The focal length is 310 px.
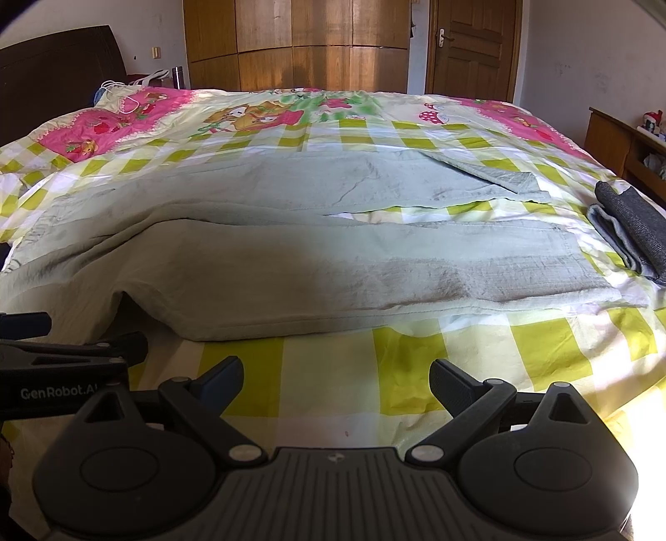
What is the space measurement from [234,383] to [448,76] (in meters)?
3.143

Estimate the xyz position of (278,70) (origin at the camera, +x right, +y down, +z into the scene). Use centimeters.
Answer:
(-42.5, -163.1, 186.9)

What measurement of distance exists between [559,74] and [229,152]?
2788mm

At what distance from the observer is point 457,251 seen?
0.270 m

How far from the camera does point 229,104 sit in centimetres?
85.3

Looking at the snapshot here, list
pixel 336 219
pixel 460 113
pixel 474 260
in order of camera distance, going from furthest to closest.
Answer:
pixel 460 113 → pixel 336 219 → pixel 474 260

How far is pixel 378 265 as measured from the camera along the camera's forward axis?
0.829ft

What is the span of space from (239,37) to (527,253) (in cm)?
246.1

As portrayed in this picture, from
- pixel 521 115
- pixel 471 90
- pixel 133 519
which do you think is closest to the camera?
pixel 133 519

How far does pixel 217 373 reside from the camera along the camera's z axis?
104 millimetres

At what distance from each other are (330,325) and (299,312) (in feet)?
0.079

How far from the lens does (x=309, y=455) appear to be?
0.056 metres

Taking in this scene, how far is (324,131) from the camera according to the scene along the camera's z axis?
0.543 meters

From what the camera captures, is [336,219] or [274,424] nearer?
[274,424]

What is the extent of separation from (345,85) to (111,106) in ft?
5.491

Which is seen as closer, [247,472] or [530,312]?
[247,472]

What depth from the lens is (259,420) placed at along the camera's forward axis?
6.13 inches

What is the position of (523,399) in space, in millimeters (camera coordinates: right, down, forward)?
(57, 34, 77)

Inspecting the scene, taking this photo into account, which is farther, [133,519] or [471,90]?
[471,90]

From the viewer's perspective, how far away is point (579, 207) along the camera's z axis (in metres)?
0.357

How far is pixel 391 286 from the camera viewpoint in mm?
229

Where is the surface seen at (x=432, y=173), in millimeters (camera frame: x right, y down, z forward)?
(135, -161, 397)

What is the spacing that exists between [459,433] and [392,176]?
0.370 metres
